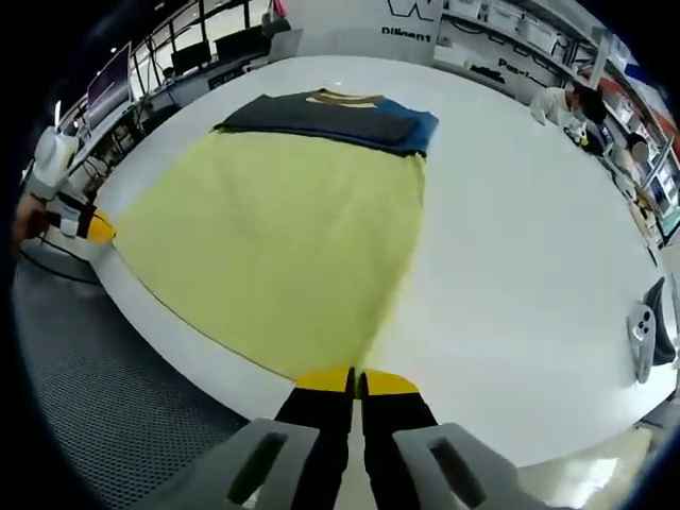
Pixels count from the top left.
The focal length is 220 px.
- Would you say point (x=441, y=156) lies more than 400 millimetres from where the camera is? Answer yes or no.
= no
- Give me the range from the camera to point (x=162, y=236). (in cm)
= 17.0
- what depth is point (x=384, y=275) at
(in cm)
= 15.5
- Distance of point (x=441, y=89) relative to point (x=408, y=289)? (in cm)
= 59.5
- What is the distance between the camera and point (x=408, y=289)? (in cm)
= 15.1
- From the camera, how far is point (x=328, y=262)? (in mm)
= 159
